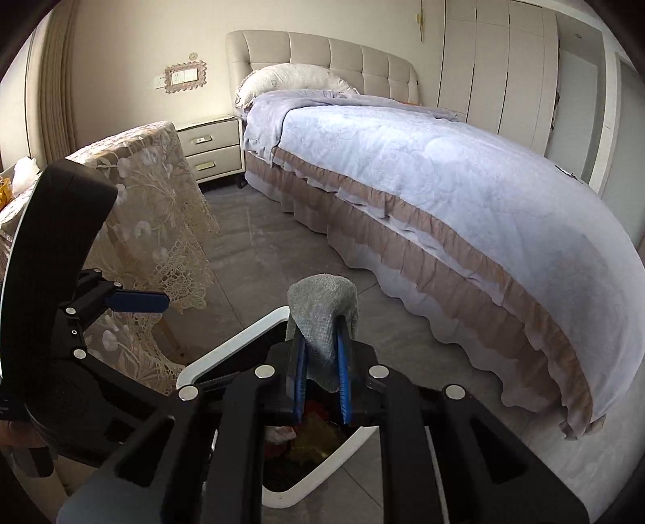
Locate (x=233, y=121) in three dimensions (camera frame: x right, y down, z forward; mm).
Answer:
(-498, -803, 1151)

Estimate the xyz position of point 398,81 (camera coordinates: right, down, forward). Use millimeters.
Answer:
(732, -1784, 1842)

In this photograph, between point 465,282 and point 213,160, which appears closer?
point 465,282

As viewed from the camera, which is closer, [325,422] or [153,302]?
[153,302]

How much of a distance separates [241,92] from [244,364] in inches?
55.33

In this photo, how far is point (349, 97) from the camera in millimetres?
1314

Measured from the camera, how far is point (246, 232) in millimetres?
1044

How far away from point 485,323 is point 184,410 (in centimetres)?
59.5

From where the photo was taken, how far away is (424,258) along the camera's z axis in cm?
58.5

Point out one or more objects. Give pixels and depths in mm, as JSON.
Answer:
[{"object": "grey knitted cloth", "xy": [323, 319], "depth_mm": 105}]

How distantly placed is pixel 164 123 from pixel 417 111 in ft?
5.116

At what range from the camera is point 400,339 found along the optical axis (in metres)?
0.650

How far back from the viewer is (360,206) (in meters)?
0.721

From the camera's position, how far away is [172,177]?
0.980 feet

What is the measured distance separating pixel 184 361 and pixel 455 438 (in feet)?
2.199

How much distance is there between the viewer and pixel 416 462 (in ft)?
0.131

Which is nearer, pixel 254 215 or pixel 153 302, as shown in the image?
pixel 153 302

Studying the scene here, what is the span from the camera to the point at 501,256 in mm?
392
